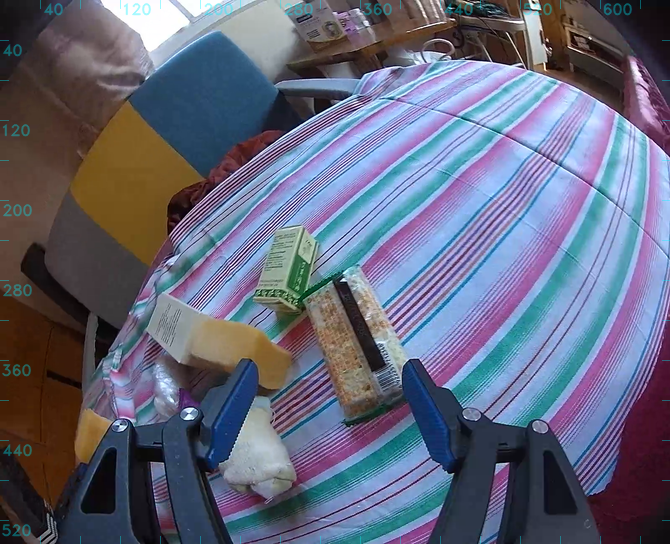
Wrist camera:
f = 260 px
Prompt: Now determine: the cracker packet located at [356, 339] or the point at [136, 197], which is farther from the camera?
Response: point at [136, 197]

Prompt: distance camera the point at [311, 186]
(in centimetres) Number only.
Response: 28.3

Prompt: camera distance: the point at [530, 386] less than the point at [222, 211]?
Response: Yes.

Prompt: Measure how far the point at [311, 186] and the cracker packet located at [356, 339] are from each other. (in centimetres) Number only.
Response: 20.0

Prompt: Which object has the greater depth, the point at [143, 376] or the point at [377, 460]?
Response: point at [143, 376]

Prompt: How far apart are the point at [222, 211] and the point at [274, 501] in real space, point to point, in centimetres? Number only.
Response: 35.2

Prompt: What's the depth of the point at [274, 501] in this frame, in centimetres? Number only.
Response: 14.9

